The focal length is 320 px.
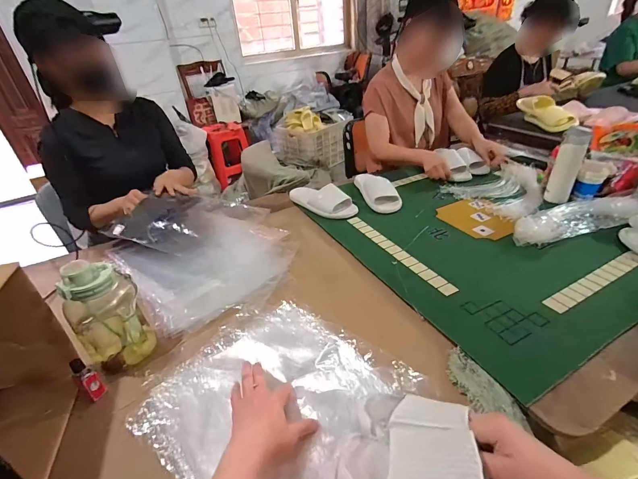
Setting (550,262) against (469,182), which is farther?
(469,182)

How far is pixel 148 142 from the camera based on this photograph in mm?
1096

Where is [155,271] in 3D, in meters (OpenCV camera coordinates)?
(-0.408, 0.080, 0.812)

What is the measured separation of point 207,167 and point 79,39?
5.419ft

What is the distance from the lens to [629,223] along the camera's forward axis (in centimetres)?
87.4

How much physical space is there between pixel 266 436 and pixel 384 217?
2.476 ft

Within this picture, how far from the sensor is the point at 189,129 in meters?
2.377

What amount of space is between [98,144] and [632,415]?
1.421 m

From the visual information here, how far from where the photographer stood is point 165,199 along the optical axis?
0.939 metres

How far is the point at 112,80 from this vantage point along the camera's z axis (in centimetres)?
96.3

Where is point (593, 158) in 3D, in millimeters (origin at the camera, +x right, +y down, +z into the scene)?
(975, -288, 1152)

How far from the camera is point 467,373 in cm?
54.7

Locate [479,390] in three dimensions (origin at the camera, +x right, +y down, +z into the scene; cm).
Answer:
(25.8, 24.2, 52.3)

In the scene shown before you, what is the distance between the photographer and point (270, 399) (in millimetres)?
466

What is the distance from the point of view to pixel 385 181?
1.097m

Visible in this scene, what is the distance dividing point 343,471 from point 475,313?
439 mm

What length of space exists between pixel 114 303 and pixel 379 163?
126.2cm

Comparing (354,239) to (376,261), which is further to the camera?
(354,239)

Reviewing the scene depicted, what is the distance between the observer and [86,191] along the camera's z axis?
39.76 inches

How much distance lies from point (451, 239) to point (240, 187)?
1.051m

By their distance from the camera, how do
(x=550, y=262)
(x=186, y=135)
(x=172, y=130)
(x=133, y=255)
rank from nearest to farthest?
1. (x=550, y=262)
2. (x=133, y=255)
3. (x=172, y=130)
4. (x=186, y=135)

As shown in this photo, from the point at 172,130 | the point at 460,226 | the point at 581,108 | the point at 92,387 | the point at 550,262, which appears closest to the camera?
the point at 92,387

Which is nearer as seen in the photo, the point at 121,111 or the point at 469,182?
the point at 121,111
